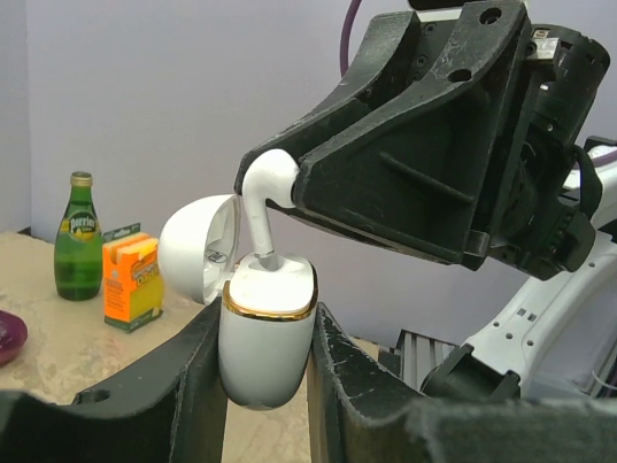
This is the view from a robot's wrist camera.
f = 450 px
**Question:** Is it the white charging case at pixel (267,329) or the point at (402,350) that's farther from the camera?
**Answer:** point at (402,350)

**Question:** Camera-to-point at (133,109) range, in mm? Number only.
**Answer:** 738

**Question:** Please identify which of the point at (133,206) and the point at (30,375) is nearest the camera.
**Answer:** point at (30,375)

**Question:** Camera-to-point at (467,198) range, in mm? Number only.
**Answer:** 163

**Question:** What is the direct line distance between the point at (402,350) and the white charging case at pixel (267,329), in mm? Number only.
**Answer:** 660

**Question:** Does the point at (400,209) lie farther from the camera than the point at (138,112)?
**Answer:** Nope

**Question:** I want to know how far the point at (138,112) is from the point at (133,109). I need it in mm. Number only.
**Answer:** 10

